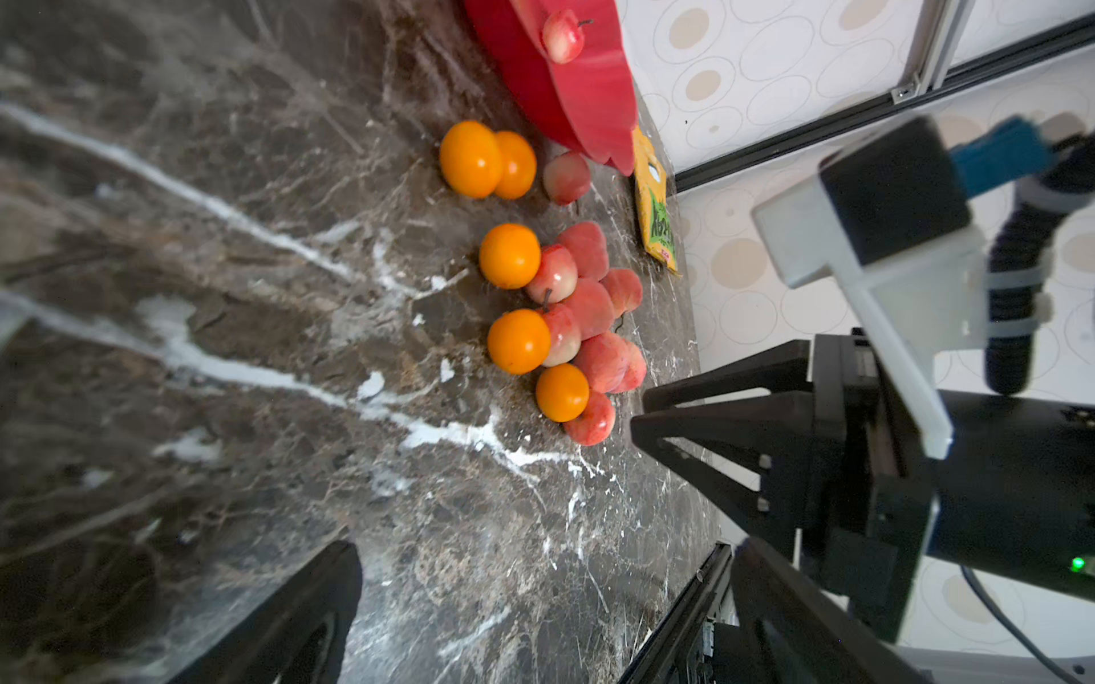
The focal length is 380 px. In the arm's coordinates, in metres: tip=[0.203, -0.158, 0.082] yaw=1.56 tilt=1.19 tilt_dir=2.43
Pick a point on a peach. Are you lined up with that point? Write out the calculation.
Peach: pixel (591, 428)
Where the gripper would land if lowered vertically: (358, 536)
Gap right in the image ~ 0.136 m
Gap up in the image ~ 0.045 m
Image right, in the arm's axes = (cos(yaw), sin(yaw)) = (cos(1.56), sin(1.56)) = (0.011, 1.000)
Image up, in the arm's axes = (-sin(yaw), cos(yaw)) = (-1.000, 0.011)
Move = gap right * image right + gap up * image up = 0.136 * (0.011, 1.000) + 0.045 * (-1.000, 0.011) = (-0.044, 0.136) m
New position = tip + move = (0.203, -0.158) + (-0.044, 0.136) = (0.159, -0.022) m
Length of the move = sqrt((-0.044)**2 + 0.136**2) = 0.143 m
Lined up (within 0.02 m)? 0.143 >= 0.02, so no
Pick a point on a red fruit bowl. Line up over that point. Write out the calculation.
Red fruit bowl: pixel (595, 105)
Where the gripper would land if lowered vertically: (358, 536)
Gap right in the image ~ 0.164 m
Gap up in the image ~ 0.322 m
Image right, in the arm's axes = (cos(yaw), sin(yaw)) = (cos(1.56), sin(1.56)) = (0.011, 1.000)
Image up, in the arm's axes = (-sin(yaw), cos(yaw)) = (-1.000, 0.011)
Move = gap right * image right + gap up * image up = 0.164 * (0.011, 1.000) + 0.322 * (-1.000, 0.011) = (-0.320, 0.168) m
New position = tip + move = (0.203, -0.158) + (-0.320, 0.168) = (-0.117, 0.010) m
Length of the move = sqrt((-0.320)**2 + 0.168**2) = 0.361 m
Lined up before moving (within 0.02 m)? 0.361 >= 0.02, so no
